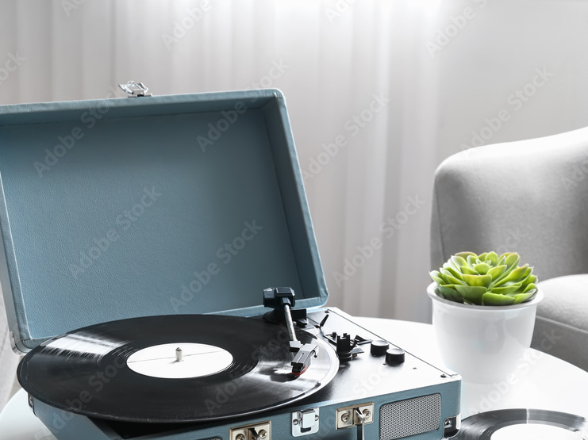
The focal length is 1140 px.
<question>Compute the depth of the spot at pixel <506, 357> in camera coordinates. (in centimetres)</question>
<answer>111.9 centimetres</answer>
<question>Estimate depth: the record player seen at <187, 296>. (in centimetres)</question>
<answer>123.4 centimetres</answer>
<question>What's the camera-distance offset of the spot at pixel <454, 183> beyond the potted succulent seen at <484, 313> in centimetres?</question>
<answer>35.2 centimetres</answer>
